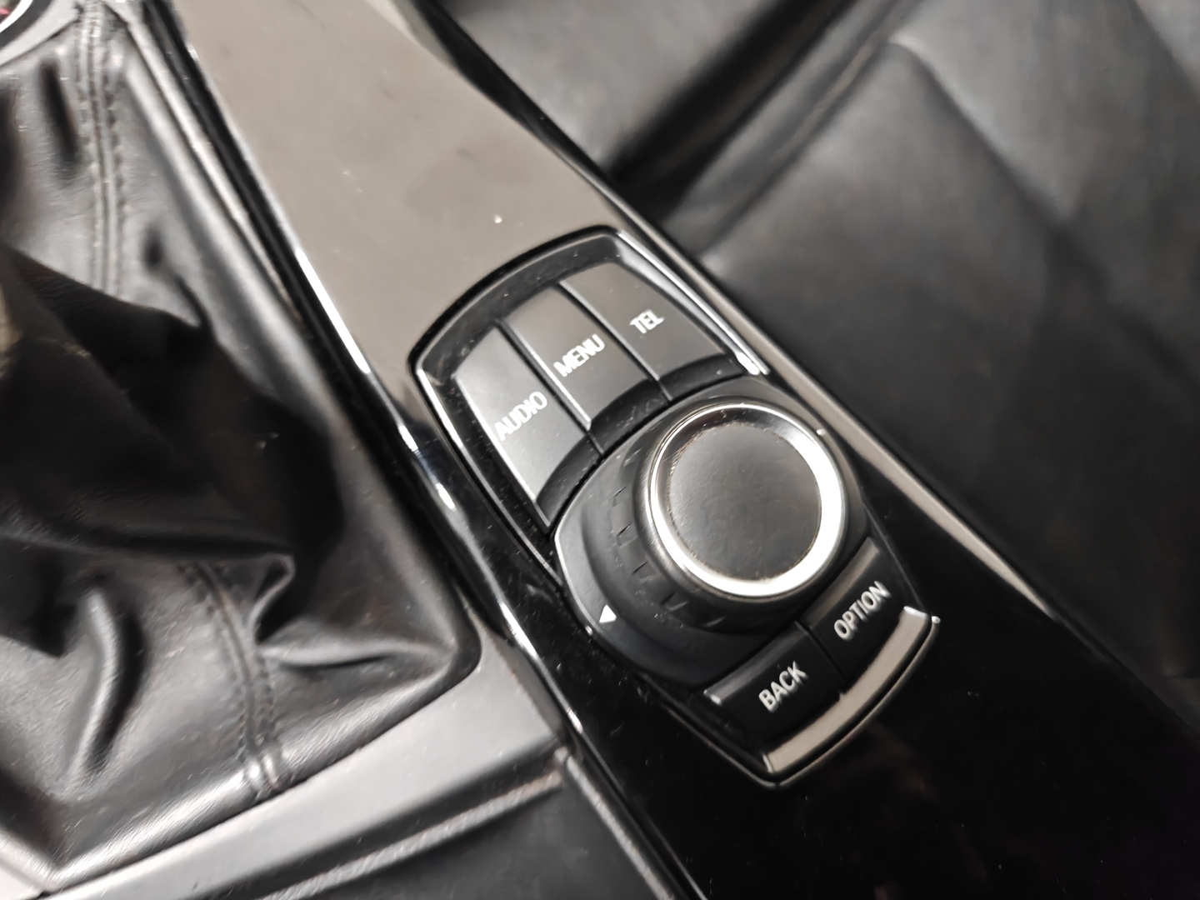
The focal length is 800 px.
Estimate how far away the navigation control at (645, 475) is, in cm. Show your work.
Opposite edges: (476, 295), (876, 710)
Physical size: about 11.8 cm
Size in the image = sqrt((876 - 476)^2 + (710 - 295)^2) = 576 px
Distance from the camera = focal length * physical size / size in the image = 800 * 11.8 / 576 = 16.4 cm
